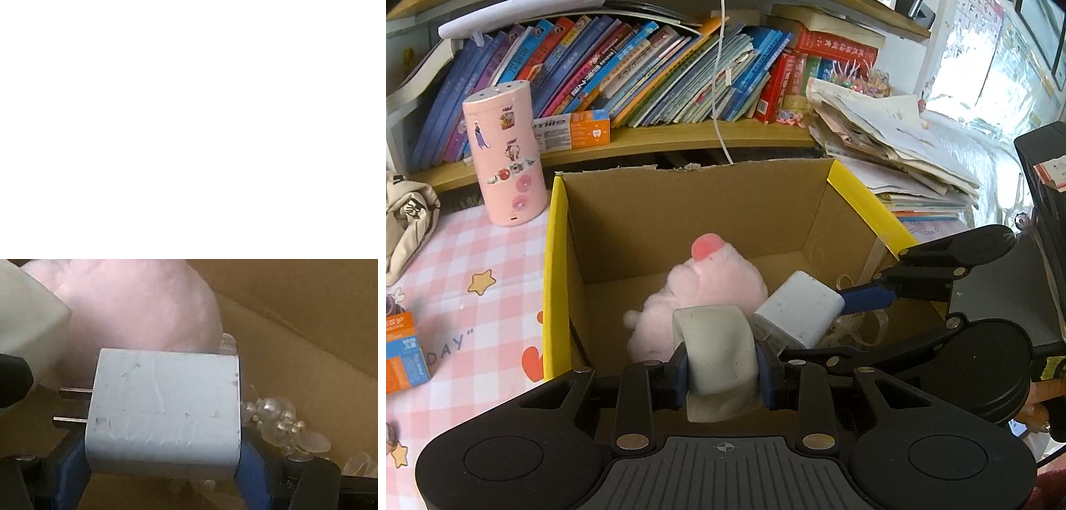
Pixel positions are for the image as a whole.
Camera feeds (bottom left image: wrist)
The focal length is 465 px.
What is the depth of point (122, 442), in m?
0.132
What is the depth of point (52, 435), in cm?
21.7
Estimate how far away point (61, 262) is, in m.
0.207
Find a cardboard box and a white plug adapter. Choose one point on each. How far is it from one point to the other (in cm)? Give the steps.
Cardboard box: at (299, 263), depth ≈ 22.2 cm
White plug adapter: at (165, 414), depth ≈ 13.8 cm
Difference across the image ≈ 9.0 cm
Depth difference = 22.2 − 13.8 = 8.4 cm
Total distance = √(difference across the image² + depth difference²) = √(9.0² + 8.4²) = 12.3 cm
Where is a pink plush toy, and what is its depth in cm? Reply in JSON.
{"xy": [138, 294], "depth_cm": 18.0}
